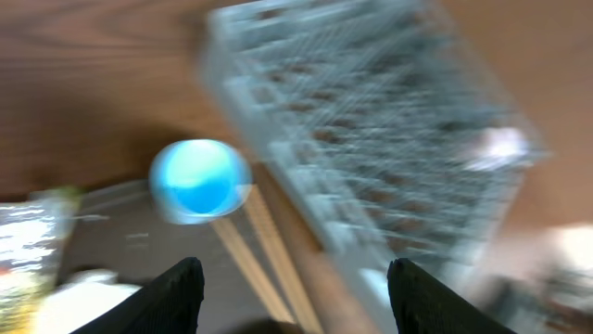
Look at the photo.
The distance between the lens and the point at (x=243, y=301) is 0.333m.
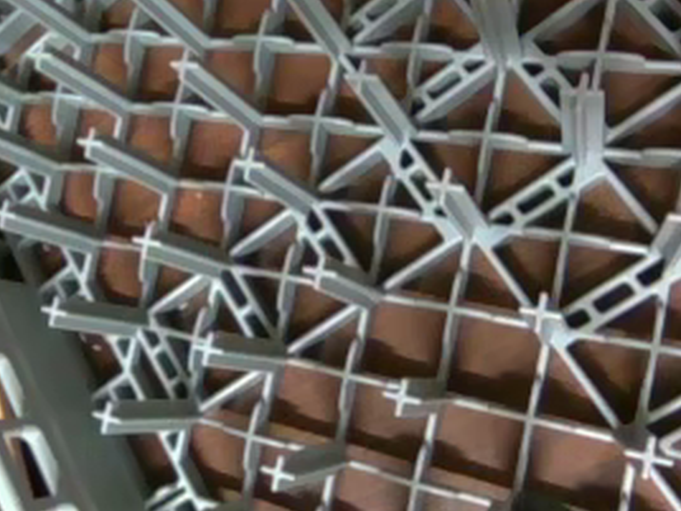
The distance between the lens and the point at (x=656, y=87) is 0.367m.
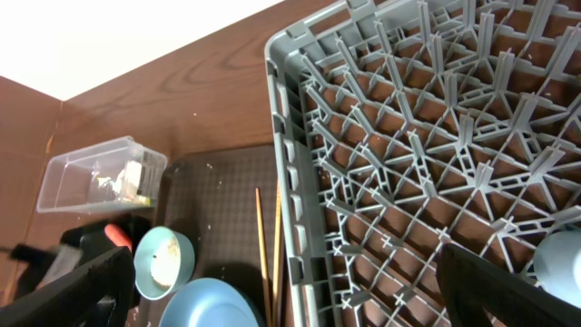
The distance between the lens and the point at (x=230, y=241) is 0.499m.
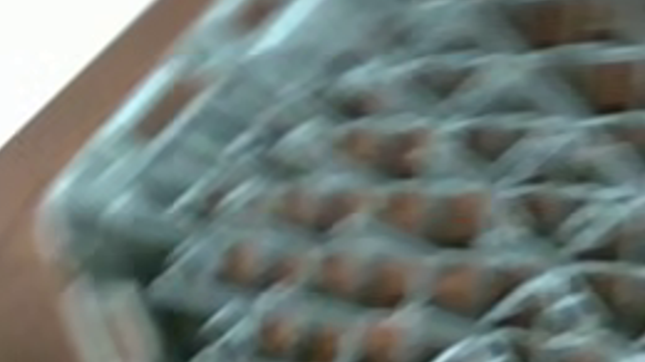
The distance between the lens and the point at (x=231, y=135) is 0.531m.
